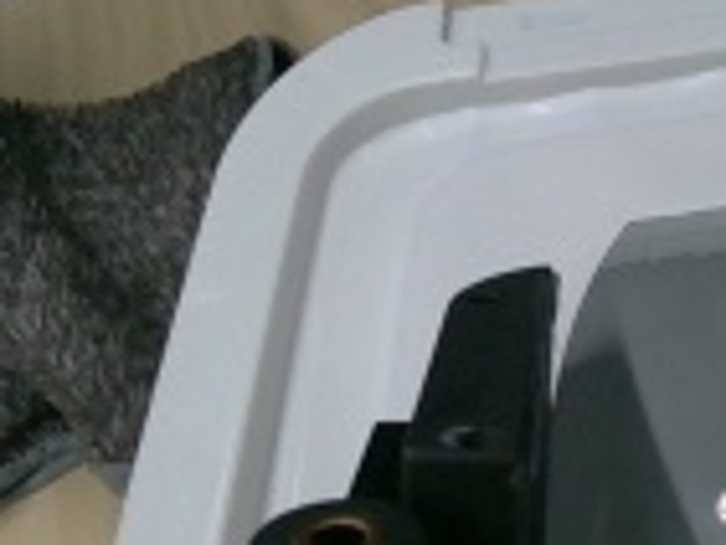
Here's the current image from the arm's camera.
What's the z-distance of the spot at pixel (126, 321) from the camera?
Roughly 33cm
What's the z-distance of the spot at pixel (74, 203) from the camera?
Roughly 38cm
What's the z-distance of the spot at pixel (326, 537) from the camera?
Roughly 7cm
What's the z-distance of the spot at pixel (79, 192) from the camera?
Roughly 38cm
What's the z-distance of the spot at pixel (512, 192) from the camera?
Roughly 17cm
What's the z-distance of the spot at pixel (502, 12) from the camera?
Roughly 20cm
